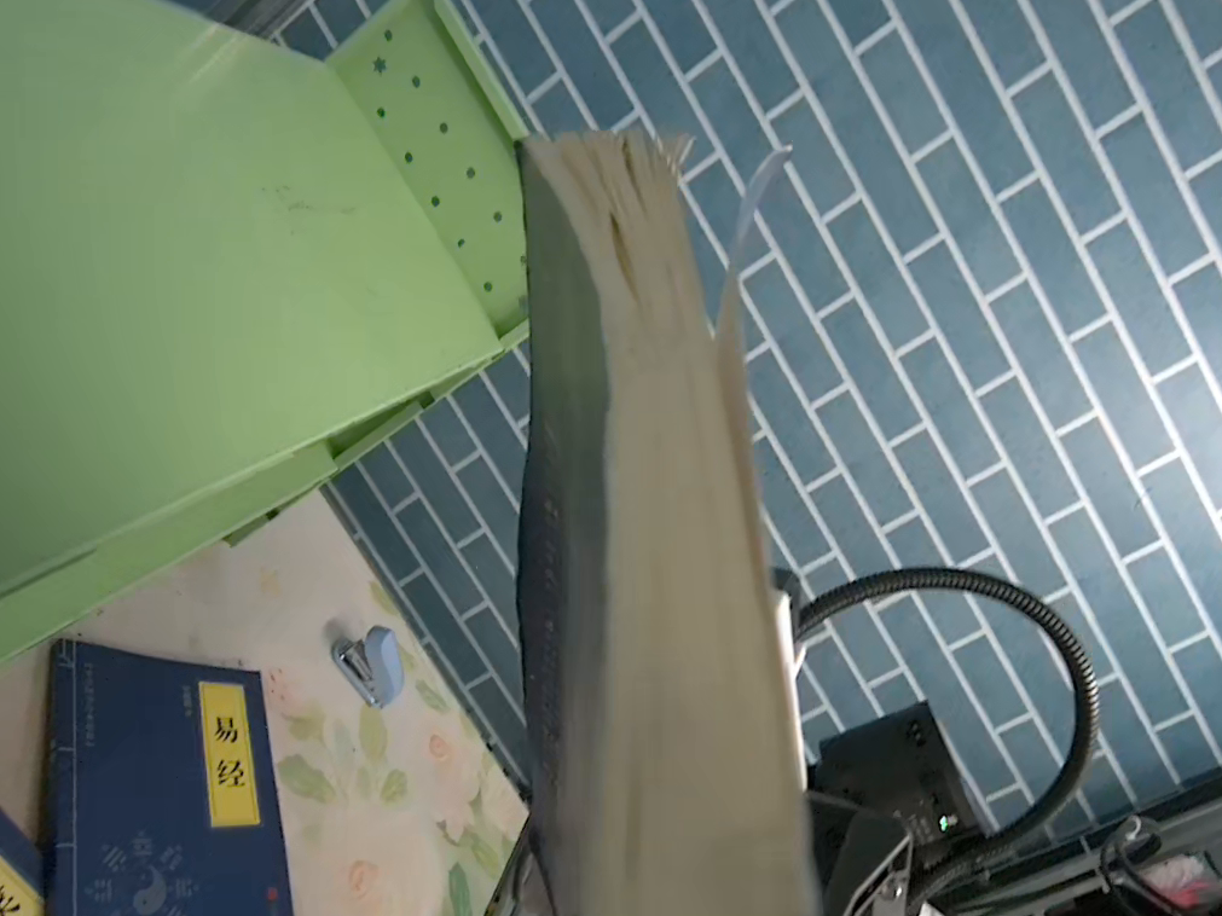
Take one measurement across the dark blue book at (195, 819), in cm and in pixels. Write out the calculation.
Actual size: about 12.6 cm
Edges: (52, 823), (280, 817)
Size in the image = sqrt((280 - 52)^2 + (823 - 817)^2) = 228 px
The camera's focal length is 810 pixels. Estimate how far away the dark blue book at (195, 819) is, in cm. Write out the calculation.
Distance from the camera = focal length * actual size / size in the image = 810 * 12.6 / 228 = 44.8 cm
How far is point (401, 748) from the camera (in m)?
0.687
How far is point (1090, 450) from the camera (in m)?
0.697
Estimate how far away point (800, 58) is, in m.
0.665
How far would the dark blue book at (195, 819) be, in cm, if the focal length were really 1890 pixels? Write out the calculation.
Distance from the camera = focal length * actual size / size in the image = 1890 * 12.6 / 228 = 104.4 cm
